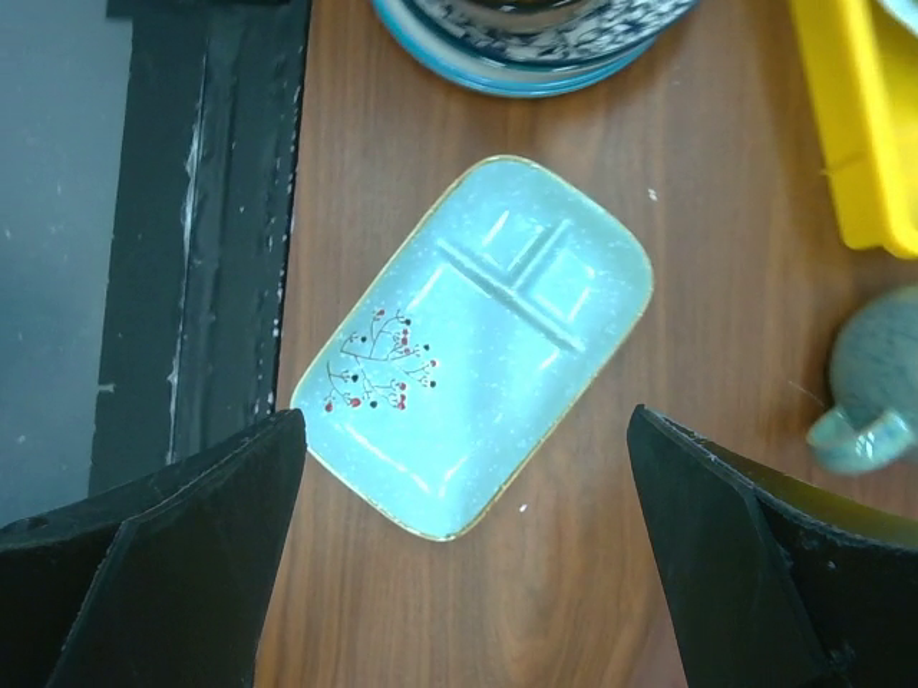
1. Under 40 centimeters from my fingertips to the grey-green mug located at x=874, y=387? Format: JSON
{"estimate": true}
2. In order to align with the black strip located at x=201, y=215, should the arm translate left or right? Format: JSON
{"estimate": "left"}
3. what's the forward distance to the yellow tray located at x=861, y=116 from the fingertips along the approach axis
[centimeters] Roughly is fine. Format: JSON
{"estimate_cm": 21}
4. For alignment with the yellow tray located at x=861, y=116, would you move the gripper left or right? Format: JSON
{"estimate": "right"}
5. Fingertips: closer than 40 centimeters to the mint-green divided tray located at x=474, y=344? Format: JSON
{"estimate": true}
